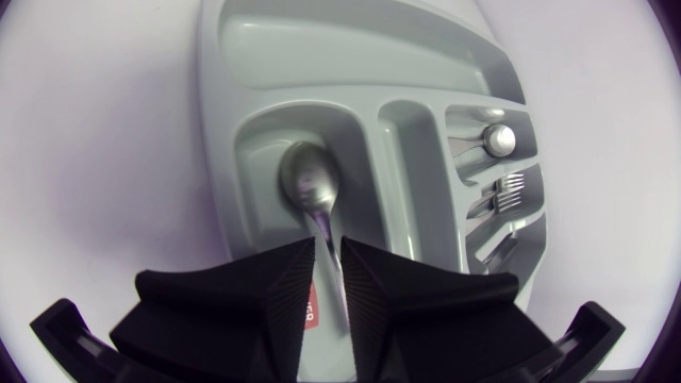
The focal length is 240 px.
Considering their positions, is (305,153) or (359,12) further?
(359,12)

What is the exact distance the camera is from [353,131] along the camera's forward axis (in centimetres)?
11.1

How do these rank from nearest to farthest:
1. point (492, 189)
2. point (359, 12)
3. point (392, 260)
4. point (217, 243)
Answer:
point (392, 260) < point (217, 243) < point (359, 12) < point (492, 189)

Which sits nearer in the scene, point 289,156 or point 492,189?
point 289,156

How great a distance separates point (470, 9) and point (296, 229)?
0.52 meters

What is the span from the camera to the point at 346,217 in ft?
0.42

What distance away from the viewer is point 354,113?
10.6 cm

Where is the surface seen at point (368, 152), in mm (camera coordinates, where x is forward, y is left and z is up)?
(109, -17, 12)

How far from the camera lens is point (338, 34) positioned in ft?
0.51

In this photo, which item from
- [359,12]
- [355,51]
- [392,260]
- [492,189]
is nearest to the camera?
[392,260]

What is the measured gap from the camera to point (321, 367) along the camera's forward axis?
118 mm

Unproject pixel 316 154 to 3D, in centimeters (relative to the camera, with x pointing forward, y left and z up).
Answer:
(11.6, 0.7, 1.2)

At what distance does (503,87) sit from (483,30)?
20.3 centimetres

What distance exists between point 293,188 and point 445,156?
86mm

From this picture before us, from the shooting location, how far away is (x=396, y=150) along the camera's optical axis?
150 mm

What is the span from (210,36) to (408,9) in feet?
0.47

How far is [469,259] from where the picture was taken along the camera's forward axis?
6.51 inches

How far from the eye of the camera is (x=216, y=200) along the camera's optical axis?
0.08m

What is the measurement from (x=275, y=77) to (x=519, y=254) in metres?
0.34

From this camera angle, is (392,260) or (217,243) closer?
(392,260)

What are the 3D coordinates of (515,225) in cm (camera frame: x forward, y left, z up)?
(20.8, -20.5, -5.1)

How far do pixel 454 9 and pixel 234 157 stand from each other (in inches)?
16.34

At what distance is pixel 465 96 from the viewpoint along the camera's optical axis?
144 mm
